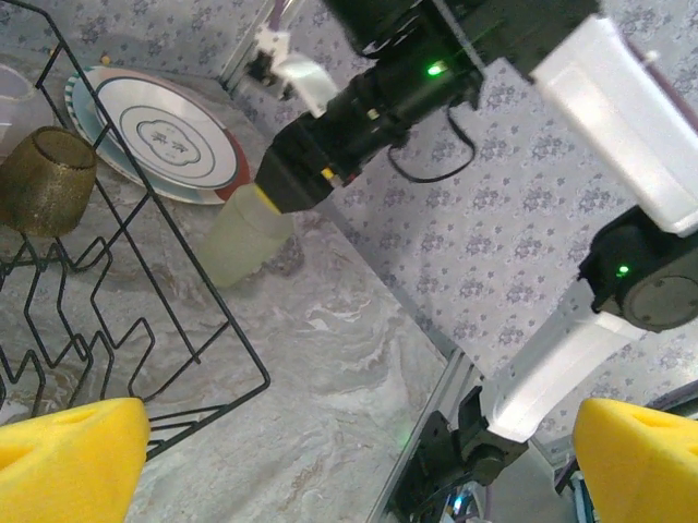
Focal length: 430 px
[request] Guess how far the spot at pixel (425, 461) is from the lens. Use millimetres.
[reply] Around 552 mm.
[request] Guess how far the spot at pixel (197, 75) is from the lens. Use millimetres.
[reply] Around 839 mm.
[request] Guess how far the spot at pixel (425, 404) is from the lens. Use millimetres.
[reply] Around 667 mm.
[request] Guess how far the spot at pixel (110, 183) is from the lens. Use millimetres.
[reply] Around 509 mm.
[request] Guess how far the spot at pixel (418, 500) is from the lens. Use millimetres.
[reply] Around 513 mm.
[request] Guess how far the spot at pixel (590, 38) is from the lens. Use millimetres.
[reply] Around 267 mm.
